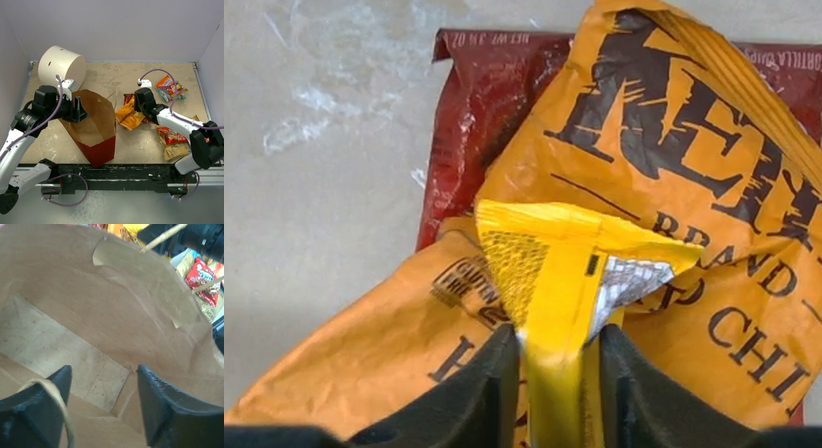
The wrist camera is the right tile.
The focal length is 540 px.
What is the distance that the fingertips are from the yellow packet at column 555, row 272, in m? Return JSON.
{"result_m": 0.019}

